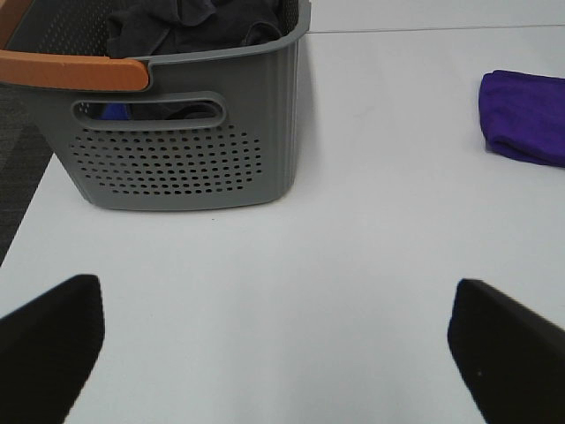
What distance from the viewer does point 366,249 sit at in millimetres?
413

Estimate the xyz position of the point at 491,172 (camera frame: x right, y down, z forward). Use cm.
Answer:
(22.4, -2.1, 46.8)

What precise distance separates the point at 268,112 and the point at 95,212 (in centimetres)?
23.0

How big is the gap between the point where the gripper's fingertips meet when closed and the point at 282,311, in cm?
26.7

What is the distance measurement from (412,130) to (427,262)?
0.585 ft

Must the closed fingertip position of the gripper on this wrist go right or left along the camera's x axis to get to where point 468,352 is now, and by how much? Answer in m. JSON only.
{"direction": "right", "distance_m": 0.048}

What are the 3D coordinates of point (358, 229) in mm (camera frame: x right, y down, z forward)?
(77, 36, 428)

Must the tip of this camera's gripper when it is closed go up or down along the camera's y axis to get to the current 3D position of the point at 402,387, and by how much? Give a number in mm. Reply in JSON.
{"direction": "down", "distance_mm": 116}

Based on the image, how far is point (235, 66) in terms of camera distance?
1.018 feet

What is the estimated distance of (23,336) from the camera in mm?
86

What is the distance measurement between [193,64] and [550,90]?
17.33 inches

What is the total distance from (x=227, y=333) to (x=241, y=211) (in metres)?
0.128

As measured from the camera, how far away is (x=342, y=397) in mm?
331

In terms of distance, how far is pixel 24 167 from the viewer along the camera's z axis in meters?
1.518

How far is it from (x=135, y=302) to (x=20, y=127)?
5.164 ft

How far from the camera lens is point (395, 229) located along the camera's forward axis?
0.426 metres

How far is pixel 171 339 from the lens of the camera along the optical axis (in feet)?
1.203

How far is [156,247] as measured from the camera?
42.6 cm

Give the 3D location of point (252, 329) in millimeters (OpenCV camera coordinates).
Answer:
(-24, 115, 370)

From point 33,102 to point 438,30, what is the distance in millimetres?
549

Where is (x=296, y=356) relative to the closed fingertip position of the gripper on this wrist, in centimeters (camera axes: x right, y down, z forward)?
(1.2, 10.0, 23.2)

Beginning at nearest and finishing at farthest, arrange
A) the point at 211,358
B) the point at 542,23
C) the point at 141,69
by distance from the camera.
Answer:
1. the point at 141,69
2. the point at 211,358
3. the point at 542,23

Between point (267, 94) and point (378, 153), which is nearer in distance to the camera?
point (267, 94)

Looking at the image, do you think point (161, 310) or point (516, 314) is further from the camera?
point (161, 310)

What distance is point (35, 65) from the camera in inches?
11.96

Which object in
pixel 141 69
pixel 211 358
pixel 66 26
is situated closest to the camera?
pixel 141 69

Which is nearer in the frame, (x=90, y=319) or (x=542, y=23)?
(x=90, y=319)
